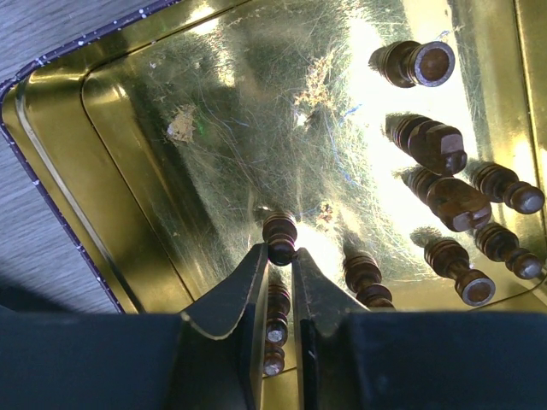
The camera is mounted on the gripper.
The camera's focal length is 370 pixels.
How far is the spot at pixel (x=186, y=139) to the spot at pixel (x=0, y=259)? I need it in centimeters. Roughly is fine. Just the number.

11

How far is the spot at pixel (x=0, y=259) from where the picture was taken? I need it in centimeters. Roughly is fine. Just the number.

18

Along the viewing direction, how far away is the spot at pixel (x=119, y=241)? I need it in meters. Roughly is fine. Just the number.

0.13

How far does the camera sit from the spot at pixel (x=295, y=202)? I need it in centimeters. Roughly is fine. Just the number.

16

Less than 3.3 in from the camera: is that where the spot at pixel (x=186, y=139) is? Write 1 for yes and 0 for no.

0

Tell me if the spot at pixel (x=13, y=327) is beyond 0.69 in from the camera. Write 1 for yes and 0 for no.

1

